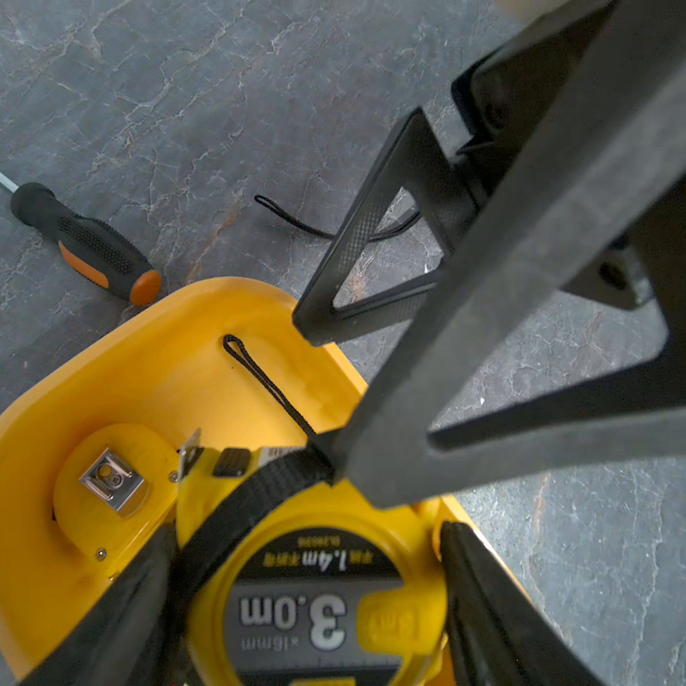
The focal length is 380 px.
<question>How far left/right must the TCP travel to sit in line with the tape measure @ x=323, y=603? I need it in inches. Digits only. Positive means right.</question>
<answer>0.1</answer>
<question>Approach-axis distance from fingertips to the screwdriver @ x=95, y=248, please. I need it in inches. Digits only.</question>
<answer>5.8</answer>
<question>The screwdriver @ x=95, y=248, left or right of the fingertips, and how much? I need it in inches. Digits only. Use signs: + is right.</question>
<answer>-4.7</answer>
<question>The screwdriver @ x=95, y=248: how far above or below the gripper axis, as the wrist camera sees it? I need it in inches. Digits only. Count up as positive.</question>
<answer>1.2</answer>
